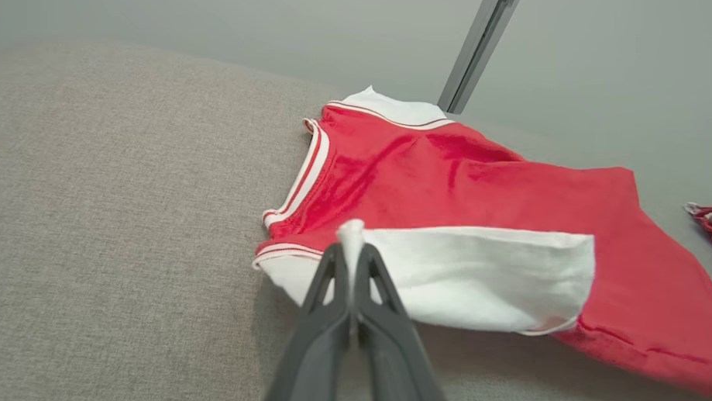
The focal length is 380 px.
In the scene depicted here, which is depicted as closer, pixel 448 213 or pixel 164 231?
pixel 164 231

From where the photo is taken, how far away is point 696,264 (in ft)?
1.18

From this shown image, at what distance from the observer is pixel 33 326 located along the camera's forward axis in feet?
0.64

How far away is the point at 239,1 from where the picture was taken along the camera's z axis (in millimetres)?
706

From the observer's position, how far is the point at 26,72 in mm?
371

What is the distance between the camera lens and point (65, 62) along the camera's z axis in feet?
1.31

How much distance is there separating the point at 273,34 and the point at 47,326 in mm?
667

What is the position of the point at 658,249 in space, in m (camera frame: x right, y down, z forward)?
(0.306, 0.049, 0.367)

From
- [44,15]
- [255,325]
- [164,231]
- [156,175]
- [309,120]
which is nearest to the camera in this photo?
[255,325]

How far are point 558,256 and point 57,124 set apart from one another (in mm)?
373

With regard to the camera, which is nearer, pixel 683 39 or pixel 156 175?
pixel 156 175

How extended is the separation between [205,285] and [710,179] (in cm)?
131.6

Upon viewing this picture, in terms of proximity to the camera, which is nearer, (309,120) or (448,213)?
(448,213)

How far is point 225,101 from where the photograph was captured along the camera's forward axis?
0.40 meters

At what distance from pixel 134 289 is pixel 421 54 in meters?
0.71

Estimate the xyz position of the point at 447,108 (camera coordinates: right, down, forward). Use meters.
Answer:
(0.206, -0.204, 0.859)

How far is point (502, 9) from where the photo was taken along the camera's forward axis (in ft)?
2.41

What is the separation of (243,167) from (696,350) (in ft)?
1.20

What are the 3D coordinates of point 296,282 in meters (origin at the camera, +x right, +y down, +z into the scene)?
(-0.027, 0.038, 0.174)

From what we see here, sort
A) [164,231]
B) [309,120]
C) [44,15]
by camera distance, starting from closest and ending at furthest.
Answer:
[164,231] → [309,120] → [44,15]

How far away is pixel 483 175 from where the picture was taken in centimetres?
38.2

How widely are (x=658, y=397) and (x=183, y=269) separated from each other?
35.4 centimetres

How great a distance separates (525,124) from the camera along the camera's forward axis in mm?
886
